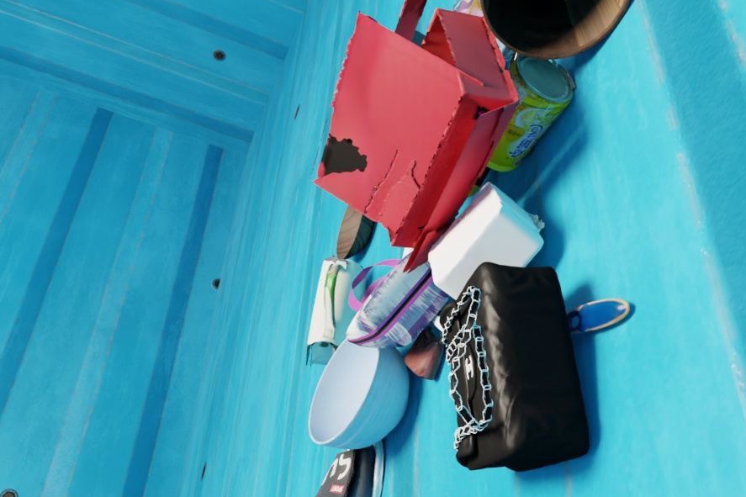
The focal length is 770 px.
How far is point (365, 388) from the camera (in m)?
0.873
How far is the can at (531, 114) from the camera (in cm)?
75.6
